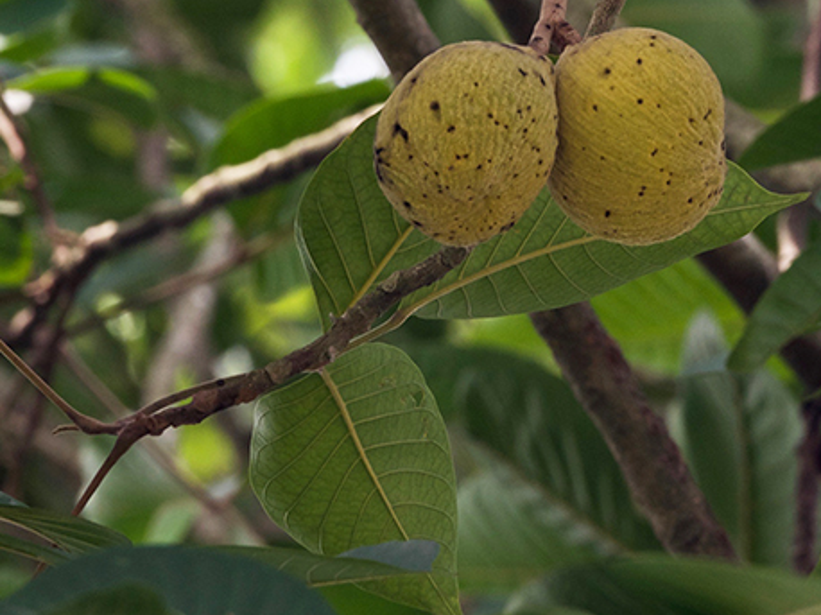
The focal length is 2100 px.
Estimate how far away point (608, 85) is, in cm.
63.9
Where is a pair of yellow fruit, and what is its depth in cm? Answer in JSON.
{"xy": [554, 133], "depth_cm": 64.0}
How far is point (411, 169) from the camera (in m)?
0.63
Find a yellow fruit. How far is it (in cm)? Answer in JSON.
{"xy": [637, 137], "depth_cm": 63.6}
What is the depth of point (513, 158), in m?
0.62
